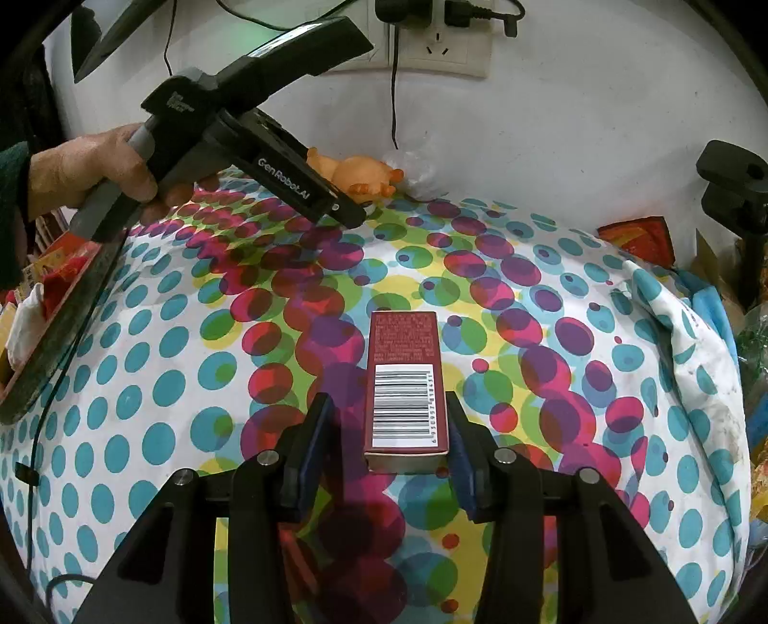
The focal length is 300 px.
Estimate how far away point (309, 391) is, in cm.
13.2
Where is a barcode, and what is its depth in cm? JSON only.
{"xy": [403, 389], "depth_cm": 10.3}
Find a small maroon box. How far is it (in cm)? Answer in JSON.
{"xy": [406, 425], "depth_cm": 9.4}
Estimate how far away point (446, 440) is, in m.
0.09
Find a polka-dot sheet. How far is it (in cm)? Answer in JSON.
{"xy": [233, 308], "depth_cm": 16.7}
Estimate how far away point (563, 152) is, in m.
0.20
